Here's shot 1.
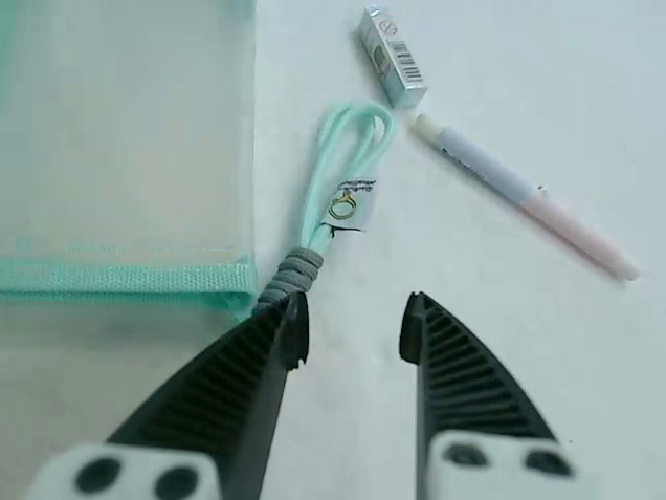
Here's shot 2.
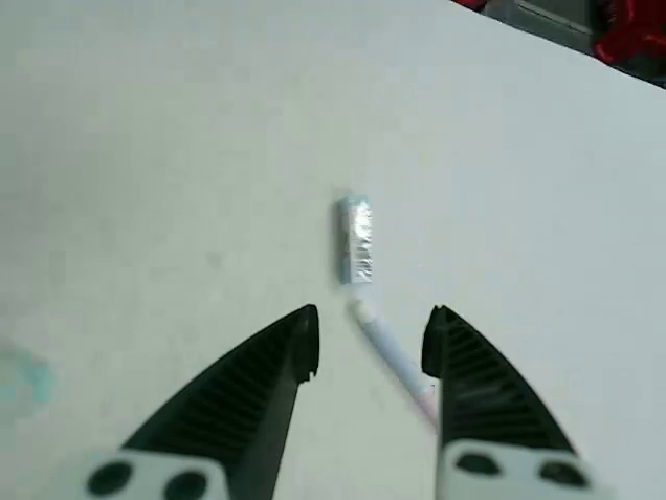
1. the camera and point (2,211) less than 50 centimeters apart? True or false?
true
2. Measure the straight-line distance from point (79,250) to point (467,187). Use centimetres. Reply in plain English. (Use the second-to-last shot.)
That's roughly 19.4 centimeters.
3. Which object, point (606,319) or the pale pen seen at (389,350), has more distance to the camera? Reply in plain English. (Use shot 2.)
Point (606,319) is more distant.
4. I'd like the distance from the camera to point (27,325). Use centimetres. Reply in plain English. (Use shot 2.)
Roughly 25.9 centimeters.
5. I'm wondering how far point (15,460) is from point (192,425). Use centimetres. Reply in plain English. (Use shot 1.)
It's about 12.2 centimeters.
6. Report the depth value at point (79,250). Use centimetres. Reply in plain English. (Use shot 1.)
19.8 centimeters, roughly.
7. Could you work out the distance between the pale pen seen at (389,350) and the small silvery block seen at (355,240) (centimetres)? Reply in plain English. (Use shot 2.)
roughly 7.8 centimeters
